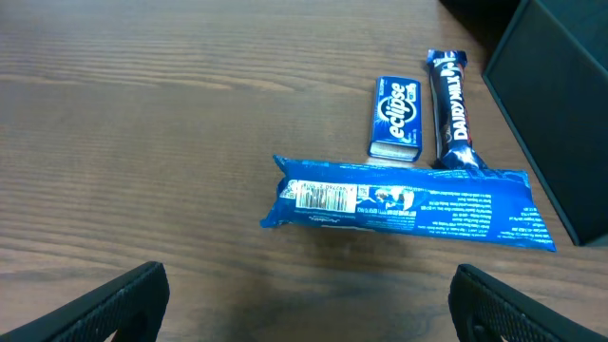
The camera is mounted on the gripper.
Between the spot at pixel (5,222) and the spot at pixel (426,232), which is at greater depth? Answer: The spot at pixel (5,222).
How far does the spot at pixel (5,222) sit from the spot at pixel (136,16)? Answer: 287 mm.
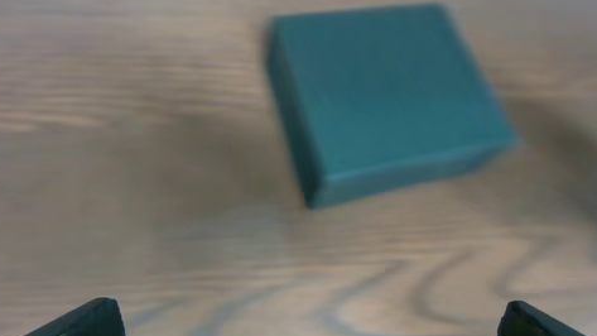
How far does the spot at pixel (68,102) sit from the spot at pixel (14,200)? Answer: 109 mm.
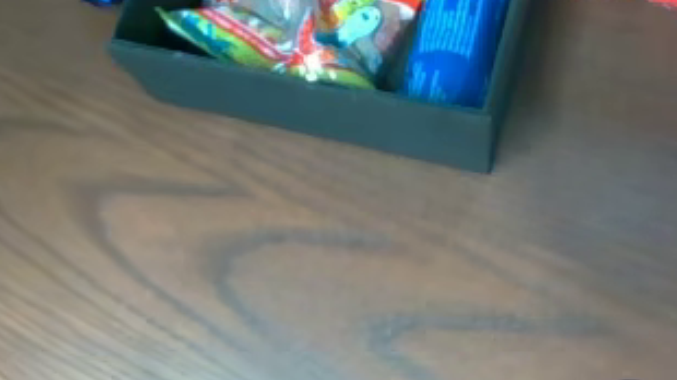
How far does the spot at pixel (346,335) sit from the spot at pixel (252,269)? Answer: 63 mm.
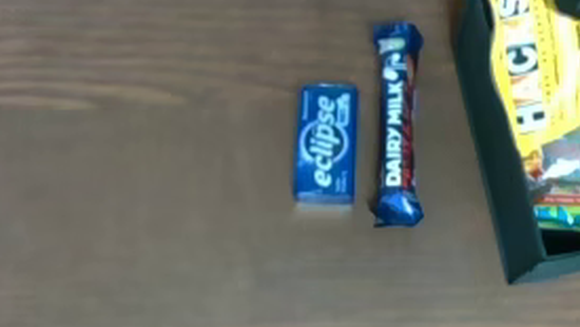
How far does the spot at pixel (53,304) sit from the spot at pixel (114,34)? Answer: 189 mm.
